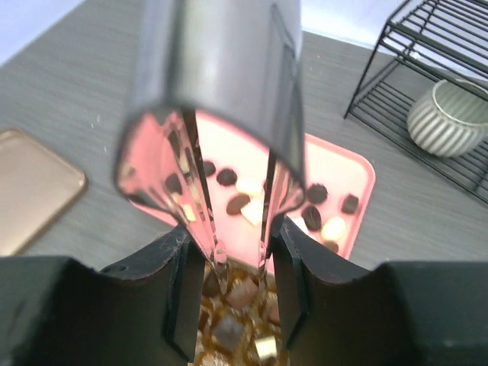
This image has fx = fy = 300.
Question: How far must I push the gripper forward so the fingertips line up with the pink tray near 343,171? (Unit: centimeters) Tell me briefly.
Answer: To be level with the pink tray near 343,171, the gripper must still advance 21.3 cm.

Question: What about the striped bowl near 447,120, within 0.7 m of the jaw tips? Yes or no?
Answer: yes

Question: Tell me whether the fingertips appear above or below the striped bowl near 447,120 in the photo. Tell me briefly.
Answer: The fingertips appear below the striped bowl near 447,120 in the photo.

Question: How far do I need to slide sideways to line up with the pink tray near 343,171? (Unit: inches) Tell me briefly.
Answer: Measured left/right from the fingertips, the pink tray near 343,171 sits 5.8 in right.

